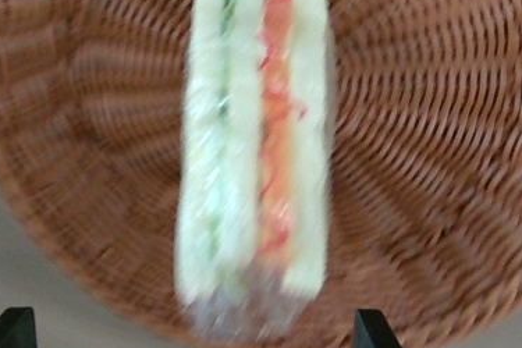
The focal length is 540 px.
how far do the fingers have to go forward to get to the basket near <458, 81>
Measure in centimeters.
10.0 cm

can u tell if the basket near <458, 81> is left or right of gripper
right

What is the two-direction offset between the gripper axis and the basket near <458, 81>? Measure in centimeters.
right by 11.5 cm; up by 6.6 cm

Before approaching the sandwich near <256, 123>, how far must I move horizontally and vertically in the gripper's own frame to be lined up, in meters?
right by 0.018 m; up by 0.056 m

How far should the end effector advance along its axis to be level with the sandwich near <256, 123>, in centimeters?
2.7 cm

